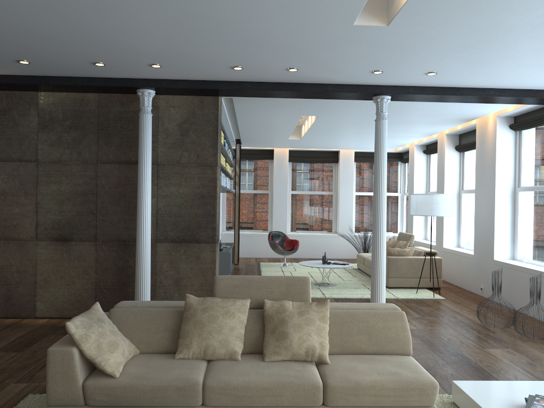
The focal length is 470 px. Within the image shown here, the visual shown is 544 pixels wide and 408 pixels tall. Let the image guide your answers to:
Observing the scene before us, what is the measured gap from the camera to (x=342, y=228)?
13003 millimetres

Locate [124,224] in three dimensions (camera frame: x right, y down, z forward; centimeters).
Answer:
(-190, 27, 606)

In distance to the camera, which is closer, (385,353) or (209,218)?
(385,353)

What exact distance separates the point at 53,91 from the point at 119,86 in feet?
3.24

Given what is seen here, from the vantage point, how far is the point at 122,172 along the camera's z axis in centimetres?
605

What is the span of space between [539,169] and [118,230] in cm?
614

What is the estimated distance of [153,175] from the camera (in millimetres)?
6071

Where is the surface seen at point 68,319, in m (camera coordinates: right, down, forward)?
(-2.60, 1.48, 6.03)

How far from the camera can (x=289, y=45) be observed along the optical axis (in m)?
4.34

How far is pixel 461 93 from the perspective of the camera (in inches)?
228

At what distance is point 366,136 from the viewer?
10149 mm

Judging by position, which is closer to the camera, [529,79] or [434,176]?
[529,79]

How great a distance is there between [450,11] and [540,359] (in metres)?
3.54

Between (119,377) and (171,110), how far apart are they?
12.5ft

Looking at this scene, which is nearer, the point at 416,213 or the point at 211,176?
the point at 211,176

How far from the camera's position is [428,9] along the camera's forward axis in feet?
11.5

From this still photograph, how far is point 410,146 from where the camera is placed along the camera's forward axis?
11.8 m

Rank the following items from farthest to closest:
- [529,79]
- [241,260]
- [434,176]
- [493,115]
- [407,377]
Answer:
[241,260] → [434,176] → [493,115] → [529,79] → [407,377]

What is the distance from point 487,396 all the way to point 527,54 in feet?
10.3

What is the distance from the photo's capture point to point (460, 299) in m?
7.71

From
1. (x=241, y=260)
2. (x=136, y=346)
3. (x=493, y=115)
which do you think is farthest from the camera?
(x=241, y=260)

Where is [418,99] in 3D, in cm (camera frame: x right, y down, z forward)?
(188, -134, 604)

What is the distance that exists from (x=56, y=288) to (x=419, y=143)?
8.49 metres
